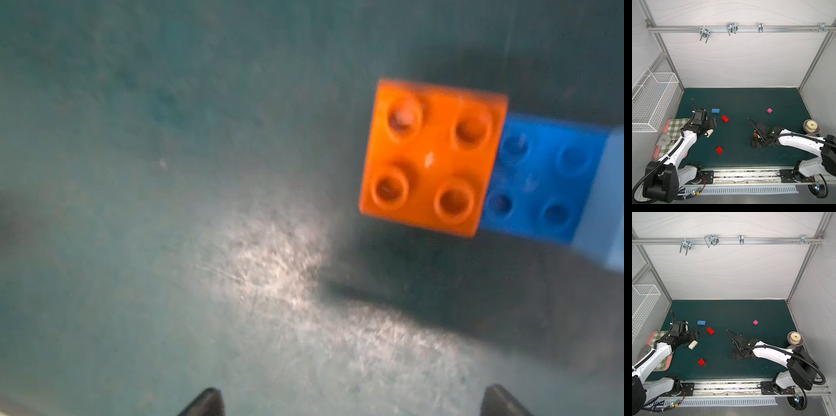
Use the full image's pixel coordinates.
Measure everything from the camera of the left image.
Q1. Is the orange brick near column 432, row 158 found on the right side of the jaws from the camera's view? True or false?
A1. true

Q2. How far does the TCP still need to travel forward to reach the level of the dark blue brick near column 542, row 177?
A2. 23 mm

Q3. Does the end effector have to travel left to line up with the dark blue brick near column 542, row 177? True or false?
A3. false

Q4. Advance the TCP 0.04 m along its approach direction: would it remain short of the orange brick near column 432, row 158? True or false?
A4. false

